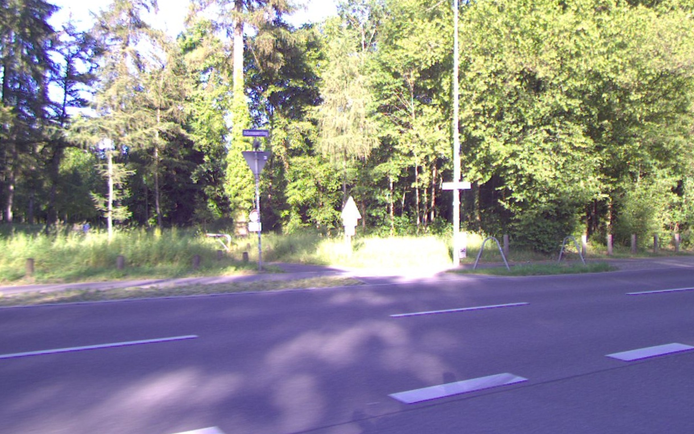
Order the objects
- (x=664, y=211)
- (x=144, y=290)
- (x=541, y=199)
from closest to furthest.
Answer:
(x=144, y=290), (x=541, y=199), (x=664, y=211)

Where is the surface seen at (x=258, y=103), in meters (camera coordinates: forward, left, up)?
(40.08, 6.40, 7.91)

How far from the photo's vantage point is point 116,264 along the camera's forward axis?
44.4ft

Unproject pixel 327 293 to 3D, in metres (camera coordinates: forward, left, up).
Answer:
(10.09, 0.37, -1.32)

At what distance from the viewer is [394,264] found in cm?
1737

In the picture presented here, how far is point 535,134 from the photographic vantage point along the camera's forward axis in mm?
19955

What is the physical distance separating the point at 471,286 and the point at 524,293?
1185 millimetres

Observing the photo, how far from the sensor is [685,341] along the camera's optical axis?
7.20 m

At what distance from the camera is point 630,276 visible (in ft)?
48.0

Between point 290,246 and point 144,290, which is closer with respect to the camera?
point 144,290

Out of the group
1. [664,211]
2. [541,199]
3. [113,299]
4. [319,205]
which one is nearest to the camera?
[113,299]

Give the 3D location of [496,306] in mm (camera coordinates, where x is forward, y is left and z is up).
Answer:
(9257, -2397, -1387)

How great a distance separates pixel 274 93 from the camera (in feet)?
151

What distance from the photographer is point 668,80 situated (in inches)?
804

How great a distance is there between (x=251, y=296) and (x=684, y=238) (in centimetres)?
2758

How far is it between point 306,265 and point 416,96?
17464 mm

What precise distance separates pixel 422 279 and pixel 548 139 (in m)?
11.5

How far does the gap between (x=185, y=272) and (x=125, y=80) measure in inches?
277

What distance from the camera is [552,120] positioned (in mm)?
20048

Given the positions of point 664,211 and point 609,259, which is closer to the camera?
point 609,259

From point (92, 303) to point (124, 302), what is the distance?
1.66 ft

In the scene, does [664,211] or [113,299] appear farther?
[664,211]

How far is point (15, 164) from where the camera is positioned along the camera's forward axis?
4175 centimetres
